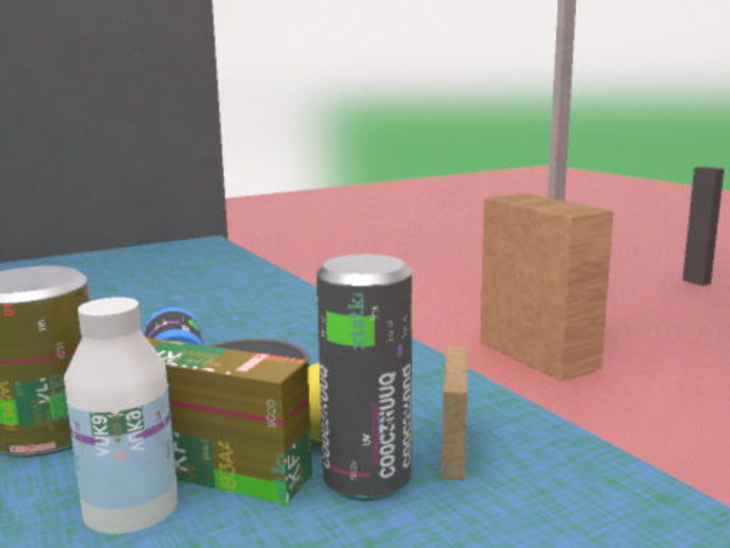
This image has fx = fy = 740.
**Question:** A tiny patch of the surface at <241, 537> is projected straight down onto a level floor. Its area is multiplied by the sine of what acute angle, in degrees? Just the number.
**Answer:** 90

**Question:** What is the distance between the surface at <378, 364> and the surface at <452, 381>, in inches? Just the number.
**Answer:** 2.5

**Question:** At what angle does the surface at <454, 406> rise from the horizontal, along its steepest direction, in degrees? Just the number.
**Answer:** 90

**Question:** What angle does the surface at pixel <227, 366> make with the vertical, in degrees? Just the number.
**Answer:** 89

